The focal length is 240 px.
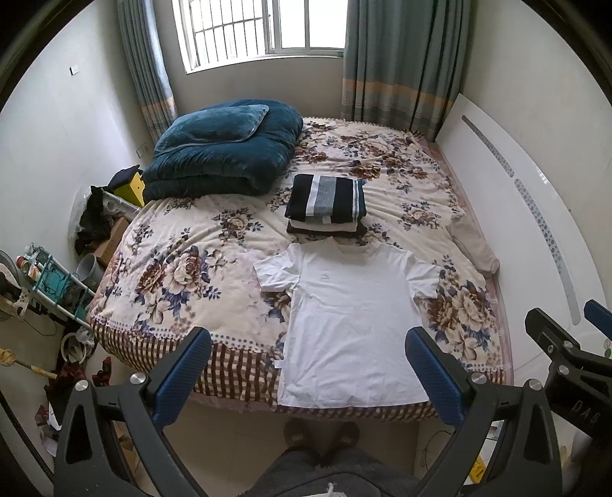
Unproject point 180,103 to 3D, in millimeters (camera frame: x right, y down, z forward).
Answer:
(-1318, -1597, 1776)

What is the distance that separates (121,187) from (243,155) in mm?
1380

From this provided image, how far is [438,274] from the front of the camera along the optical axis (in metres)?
0.79

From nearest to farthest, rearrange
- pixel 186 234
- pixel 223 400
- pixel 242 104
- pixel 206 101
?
pixel 223 400 → pixel 186 234 → pixel 242 104 → pixel 206 101

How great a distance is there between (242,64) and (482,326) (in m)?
2.43

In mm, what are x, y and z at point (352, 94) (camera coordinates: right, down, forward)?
(344, -1278, 1493)

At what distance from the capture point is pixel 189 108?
1.83m

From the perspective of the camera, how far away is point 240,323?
722 millimetres

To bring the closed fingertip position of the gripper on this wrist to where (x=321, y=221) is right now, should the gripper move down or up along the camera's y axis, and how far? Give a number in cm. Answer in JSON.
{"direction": "up", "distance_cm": 16.9}

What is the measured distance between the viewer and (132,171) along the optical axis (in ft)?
4.99

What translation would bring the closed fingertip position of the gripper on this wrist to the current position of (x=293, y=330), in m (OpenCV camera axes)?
(-0.046, 0.186, 0.570)

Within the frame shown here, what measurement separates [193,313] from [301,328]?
14.88 inches

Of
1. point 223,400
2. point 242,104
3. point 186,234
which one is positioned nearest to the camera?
point 223,400

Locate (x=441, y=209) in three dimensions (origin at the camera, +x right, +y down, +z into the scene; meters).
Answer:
(0.634, -0.232, 0.978)

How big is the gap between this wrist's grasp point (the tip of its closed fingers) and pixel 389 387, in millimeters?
621

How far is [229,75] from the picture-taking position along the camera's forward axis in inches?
61.58

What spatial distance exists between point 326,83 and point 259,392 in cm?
211.4

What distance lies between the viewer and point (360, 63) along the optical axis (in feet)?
4.11

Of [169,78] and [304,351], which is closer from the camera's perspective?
[304,351]

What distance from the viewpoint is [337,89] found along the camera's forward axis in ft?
5.23

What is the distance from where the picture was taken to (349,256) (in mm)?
851

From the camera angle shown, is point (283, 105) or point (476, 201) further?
point (283, 105)

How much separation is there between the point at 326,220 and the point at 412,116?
1469 mm

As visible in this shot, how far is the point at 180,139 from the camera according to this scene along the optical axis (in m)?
1.12

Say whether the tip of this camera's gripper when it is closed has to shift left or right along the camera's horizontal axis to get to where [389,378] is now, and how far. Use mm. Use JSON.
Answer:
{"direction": "right", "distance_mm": 240}

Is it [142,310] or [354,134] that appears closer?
[142,310]

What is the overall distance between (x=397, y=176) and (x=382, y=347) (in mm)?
902
